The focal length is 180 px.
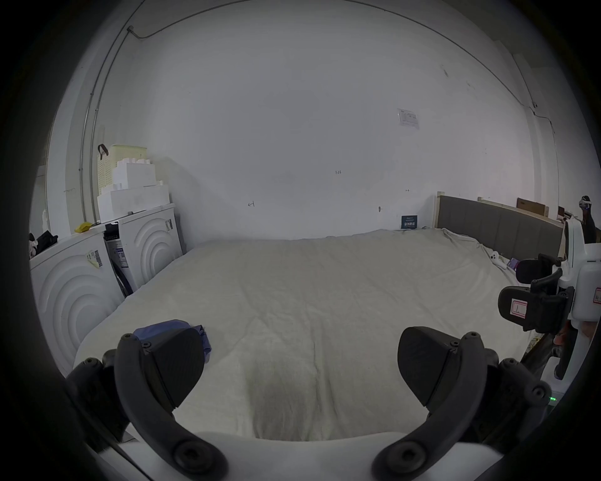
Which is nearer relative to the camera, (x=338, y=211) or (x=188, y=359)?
(x=188, y=359)

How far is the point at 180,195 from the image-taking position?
1.183 meters

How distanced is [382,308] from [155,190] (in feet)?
4.765

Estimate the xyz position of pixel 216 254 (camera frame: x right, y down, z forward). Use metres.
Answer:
(-0.502, 0.082, 0.978)

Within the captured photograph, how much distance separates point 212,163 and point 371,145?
47.31 inches

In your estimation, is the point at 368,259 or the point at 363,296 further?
the point at 368,259

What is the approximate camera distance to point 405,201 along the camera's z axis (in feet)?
4.286

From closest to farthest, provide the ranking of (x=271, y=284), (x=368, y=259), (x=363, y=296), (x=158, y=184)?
(x=363, y=296) < (x=271, y=284) < (x=368, y=259) < (x=158, y=184)

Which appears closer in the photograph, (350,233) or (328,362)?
(328,362)

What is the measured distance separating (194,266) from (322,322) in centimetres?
71.8

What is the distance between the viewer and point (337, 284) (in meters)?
0.647

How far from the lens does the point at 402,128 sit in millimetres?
1121

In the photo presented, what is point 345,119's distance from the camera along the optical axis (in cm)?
109.9

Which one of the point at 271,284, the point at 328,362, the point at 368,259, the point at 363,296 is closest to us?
the point at 328,362

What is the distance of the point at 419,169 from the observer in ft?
4.034

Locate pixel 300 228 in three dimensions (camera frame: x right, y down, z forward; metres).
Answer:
(-0.005, -0.096, 1.317)

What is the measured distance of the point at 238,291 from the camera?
0.622 meters

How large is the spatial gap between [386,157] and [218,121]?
1.322 metres

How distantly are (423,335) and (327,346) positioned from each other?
0.384m

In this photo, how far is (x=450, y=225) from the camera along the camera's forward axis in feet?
3.571

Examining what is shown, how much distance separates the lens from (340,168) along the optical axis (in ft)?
3.974

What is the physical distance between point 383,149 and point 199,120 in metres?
1.449

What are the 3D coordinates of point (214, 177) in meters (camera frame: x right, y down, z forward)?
(-0.643, -0.471, 1.171)
